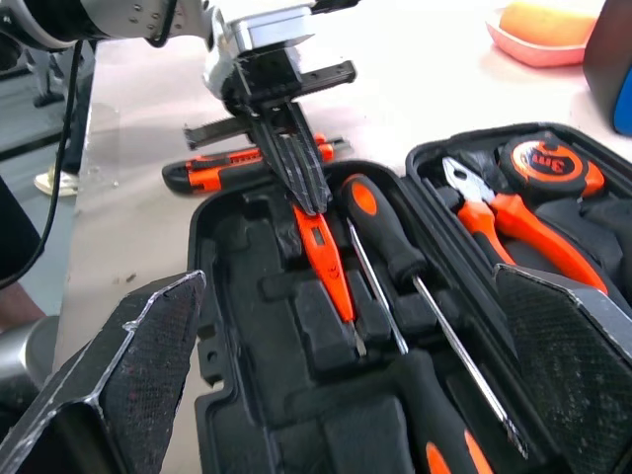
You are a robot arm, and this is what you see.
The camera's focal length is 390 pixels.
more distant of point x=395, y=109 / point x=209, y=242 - point x=395, y=109
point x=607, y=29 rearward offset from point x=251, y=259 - 6.4 cm
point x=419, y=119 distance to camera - 34.9 cm
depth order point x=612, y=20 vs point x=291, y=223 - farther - point x=612, y=20
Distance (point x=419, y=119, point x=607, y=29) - 15.8 cm
